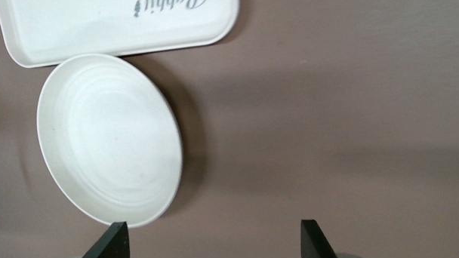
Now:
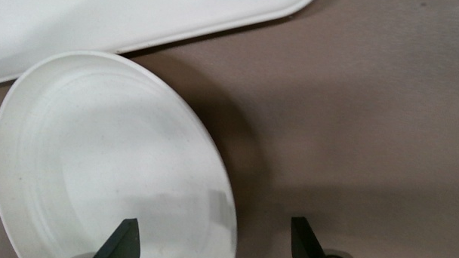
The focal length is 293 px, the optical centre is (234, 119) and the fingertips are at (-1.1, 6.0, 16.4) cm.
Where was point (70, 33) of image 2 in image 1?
[88, 39]
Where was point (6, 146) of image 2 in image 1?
[46, 107]
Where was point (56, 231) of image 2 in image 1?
[77, 163]
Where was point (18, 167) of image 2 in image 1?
[52, 121]
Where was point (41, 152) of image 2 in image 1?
[67, 113]
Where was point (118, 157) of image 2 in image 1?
[118, 118]
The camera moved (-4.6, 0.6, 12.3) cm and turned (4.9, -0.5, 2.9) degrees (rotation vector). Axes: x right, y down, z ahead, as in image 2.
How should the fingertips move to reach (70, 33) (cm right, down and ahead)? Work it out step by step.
Match in image 1: (88, 39)
Lens distortion: small
Without the rotation = (88, 39) rotated by (-4.9, 0.5, -2.9) degrees = (91, 73)
Parallax in y = 73 - 33 = 40 px
Pixels from centre = 73 - 119 = -46 px
Depth = (focal length * move down - pixels from centre * move ahead) / parallax = (293 * 0.6 - (-46) * 12.3) / 40 = (175.8 - (-565.8)) / 40 = 741.6 / 40 = 18.5 cm
Right of the camera = (x - centre x) * depth / focal length = (70 - 234) * 18.5 / 293 = -10.4 cm
Down from the camera = (y - centre y) * depth / focal length = (33 - 119) * 18.5 / 293 = -5.4 cm
From the fingertips = (right, down, depth) - fingertips = (-10.4, -5.4, 18.5) - (-1.1, 6.0, 16.4) = (-9.3, -11.4, 2.1) cm
Is that point where the fingertips would close? no
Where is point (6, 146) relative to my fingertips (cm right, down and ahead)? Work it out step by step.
Match in image 1: (46, 107)
Lens distortion: small
Without the rotation = (46, 107) rotated by (-4.9, 0.5, -2.9) degrees = (50, 141)
Parallax in x = 50 - 6 = 44 px
Pixels from centre = 50 - 234 = -184 px
Depth = (focal length * move right - pixels from centre * move ahead) / parallax = (293 * (-4.6) - (-184) * 12.3) / 44 = (-1347.8 - (-2263.2)) / 44 = 915.4 / 44 = 20.8 cm
Right of the camera: about -16.4 cm
Down from the camera: about 1.9 cm
From the fingertips = (right, down, depth) - fingertips = (-16.4, 1.9, 20.8) - (-1.1, 6.0, 16.4) = (-15.3, -4.1, 4.4) cm
Is that point where the fingertips would close? no
